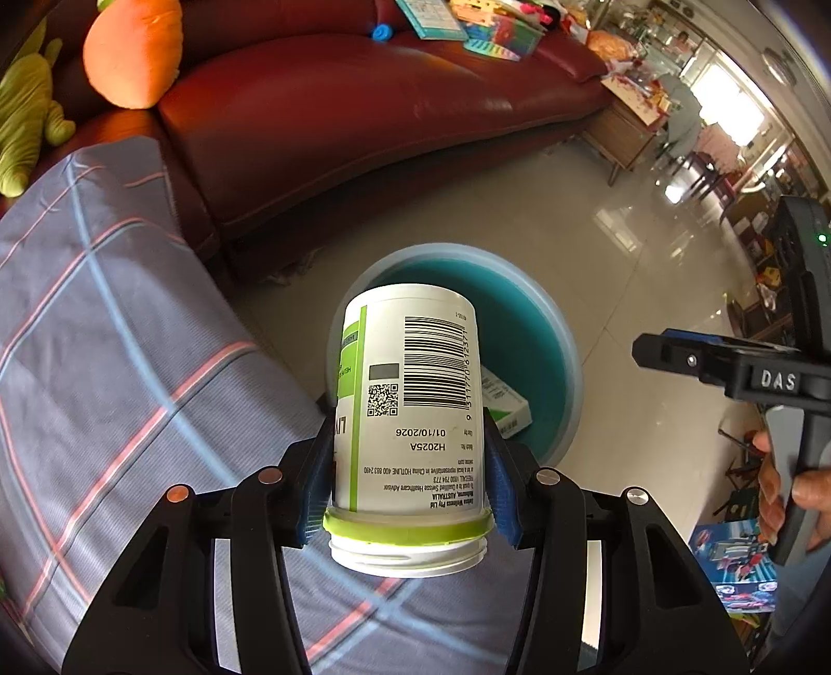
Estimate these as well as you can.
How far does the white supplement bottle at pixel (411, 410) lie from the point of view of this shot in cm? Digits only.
8.9
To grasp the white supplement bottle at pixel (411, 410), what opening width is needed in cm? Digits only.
4.7
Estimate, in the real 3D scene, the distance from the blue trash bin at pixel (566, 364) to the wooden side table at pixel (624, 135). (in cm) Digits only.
161.6
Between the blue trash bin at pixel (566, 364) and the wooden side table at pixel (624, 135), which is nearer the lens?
blue trash bin
